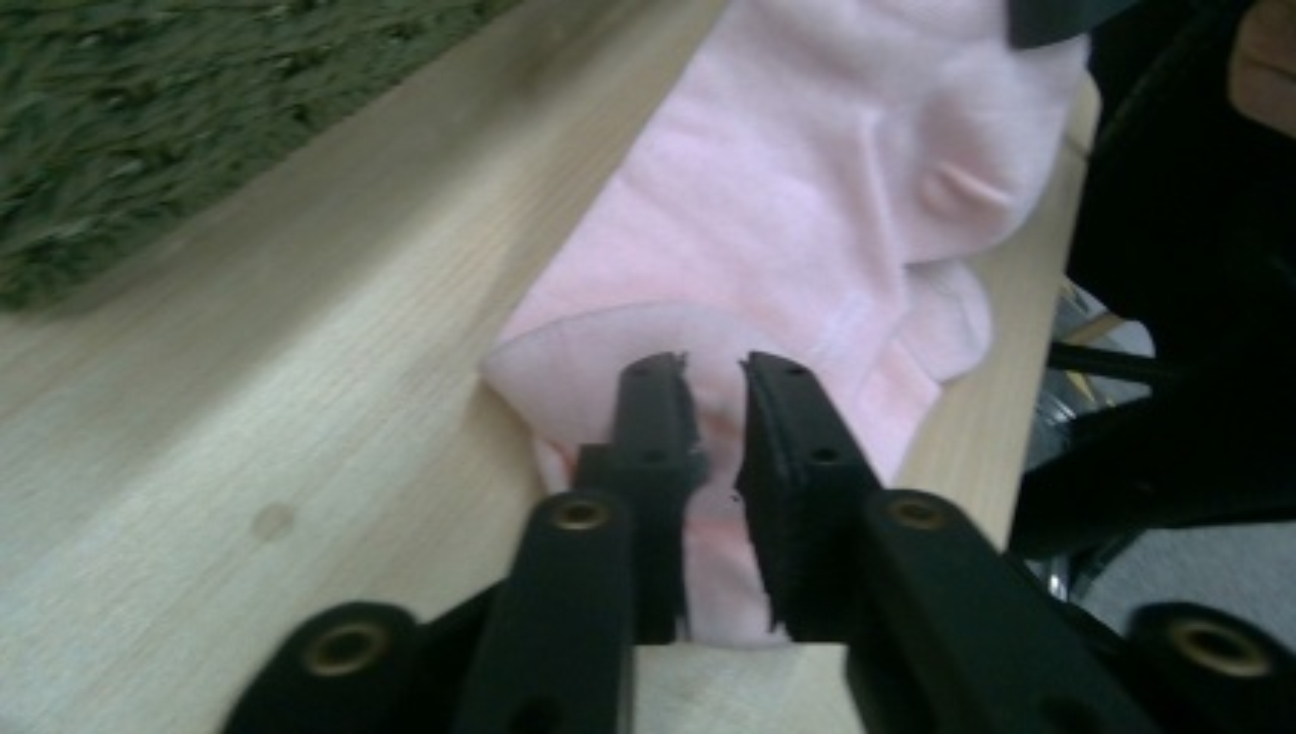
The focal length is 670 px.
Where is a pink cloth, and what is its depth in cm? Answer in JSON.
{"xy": [839, 160], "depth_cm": 16.2}
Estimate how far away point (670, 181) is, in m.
0.165
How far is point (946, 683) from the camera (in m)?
0.051
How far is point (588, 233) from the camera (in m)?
0.154
